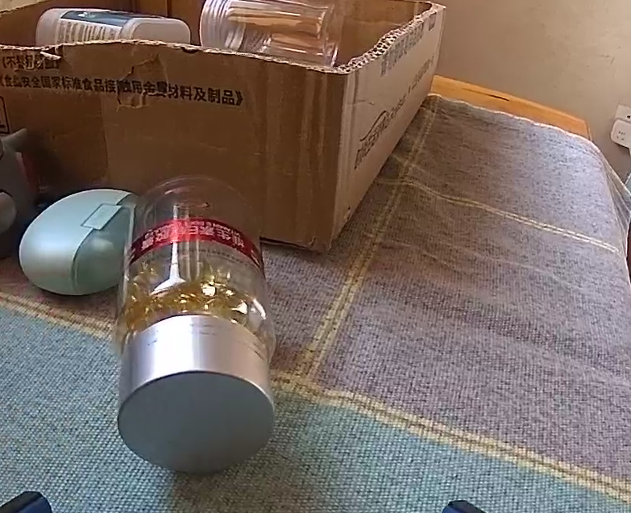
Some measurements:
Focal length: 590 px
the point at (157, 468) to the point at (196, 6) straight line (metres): 0.39
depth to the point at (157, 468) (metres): 0.15
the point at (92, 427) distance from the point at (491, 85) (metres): 1.42
